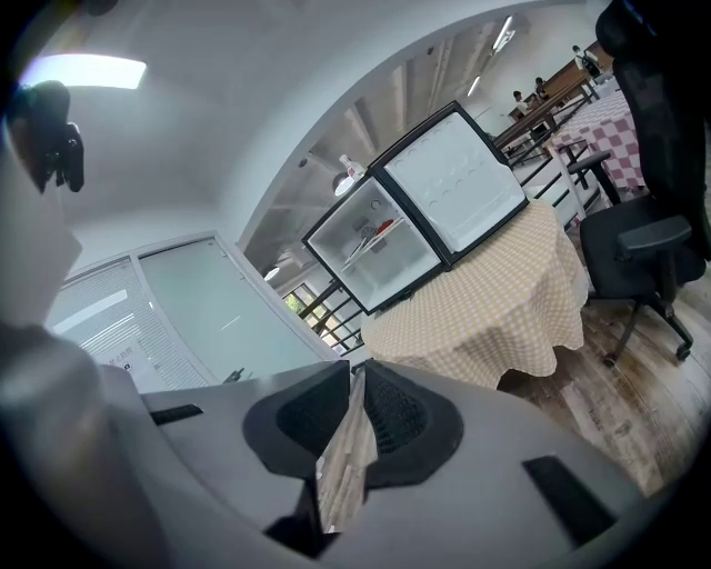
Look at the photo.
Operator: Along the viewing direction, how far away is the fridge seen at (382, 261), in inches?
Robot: 35.1 inches.
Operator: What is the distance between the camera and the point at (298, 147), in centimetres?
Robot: 129.0 centimetres.
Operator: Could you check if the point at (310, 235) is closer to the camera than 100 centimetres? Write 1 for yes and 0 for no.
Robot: 1
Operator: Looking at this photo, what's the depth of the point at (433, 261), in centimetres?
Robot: 66.0 centimetres.
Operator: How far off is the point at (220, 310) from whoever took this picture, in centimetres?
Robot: 143.3 centimetres.
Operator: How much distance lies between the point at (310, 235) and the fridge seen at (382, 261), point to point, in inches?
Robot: 15.7 inches.
